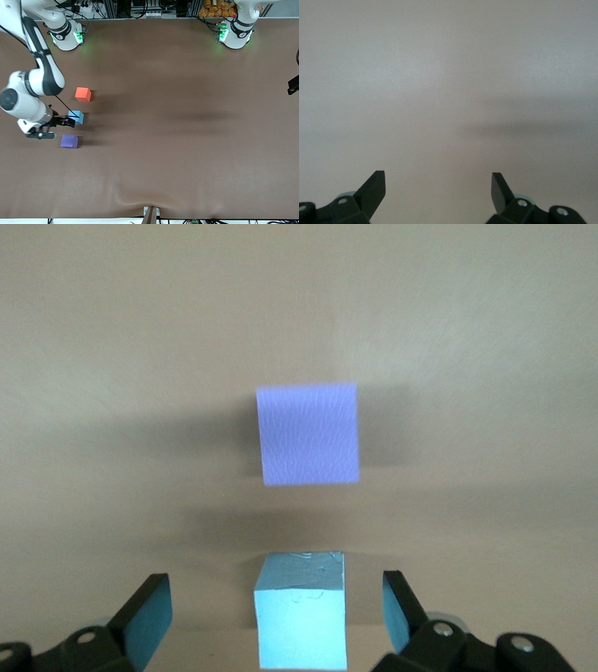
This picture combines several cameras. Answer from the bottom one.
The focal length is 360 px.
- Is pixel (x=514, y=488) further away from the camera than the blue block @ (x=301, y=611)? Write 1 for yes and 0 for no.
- 1
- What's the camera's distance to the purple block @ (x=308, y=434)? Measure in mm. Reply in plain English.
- The z-distance from the camera to the purple block @ (x=308, y=434) is 220 mm.
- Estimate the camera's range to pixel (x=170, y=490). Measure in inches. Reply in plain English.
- Pixel (x=170, y=490) appears at a camera distance of 11.7 in.
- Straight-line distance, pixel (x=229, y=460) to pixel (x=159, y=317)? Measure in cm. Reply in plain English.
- Going straight from pixel (x=229, y=460) to pixel (x=159, y=317) covers 12.2 cm.
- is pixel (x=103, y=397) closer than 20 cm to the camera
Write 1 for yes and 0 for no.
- 0
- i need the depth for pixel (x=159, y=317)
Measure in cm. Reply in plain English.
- The z-distance from the camera to pixel (x=159, y=317) is 27.4 cm.
